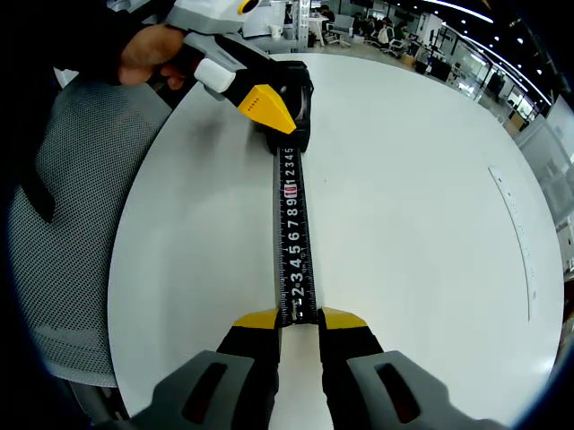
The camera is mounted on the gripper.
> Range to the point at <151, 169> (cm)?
Roughly 18.9 cm.
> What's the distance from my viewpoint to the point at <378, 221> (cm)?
Close to 15.7 cm.
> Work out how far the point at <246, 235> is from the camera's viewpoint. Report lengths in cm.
Depth: 15.2 cm.
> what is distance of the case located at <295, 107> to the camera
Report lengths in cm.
Around 14.9 cm.
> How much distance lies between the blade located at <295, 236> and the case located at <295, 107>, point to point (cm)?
Looks like 11.4 cm.
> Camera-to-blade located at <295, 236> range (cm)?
It's 13.6 cm away.
